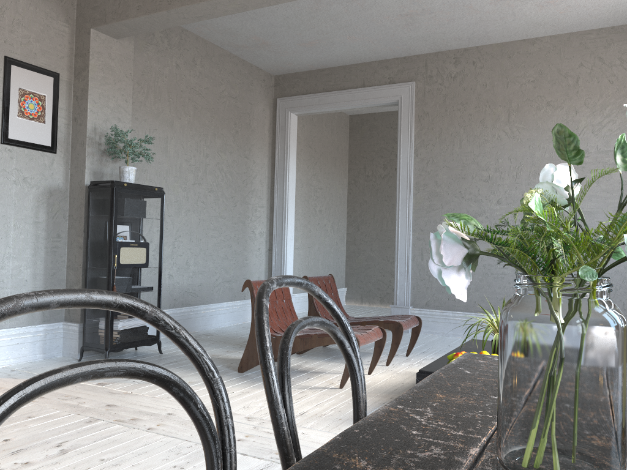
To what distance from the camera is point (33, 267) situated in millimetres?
4366

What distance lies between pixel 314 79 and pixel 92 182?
356 centimetres

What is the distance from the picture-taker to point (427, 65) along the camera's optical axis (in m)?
6.40

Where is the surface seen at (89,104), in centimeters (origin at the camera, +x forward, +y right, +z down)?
(458, -209, -110)

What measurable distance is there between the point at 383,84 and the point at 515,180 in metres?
2.01

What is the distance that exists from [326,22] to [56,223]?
10.7 feet

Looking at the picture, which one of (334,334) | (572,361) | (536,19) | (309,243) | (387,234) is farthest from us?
(387,234)

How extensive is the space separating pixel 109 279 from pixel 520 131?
4.38 metres

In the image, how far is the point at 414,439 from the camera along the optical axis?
2.30ft

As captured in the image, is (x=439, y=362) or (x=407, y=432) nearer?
(x=407, y=432)

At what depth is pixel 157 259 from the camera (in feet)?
15.5

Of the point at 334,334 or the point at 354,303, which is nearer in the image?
the point at 334,334

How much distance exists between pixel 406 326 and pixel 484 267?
181cm

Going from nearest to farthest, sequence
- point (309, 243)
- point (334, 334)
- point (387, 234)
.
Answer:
1. point (334, 334)
2. point (309, 243)
3. point (387, 234)

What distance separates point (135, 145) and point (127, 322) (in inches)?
57.5

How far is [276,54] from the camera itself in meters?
6.57

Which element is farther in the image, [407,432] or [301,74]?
[301,74]

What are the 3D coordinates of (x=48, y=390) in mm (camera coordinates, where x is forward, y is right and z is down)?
(566, -301, 162)

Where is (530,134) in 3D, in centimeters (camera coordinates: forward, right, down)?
(585, 209, -108)

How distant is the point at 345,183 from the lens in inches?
370

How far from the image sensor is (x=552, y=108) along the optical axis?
5754 millimetres

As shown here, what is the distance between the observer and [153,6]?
4.26 meters

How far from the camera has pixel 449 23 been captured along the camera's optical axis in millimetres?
5553
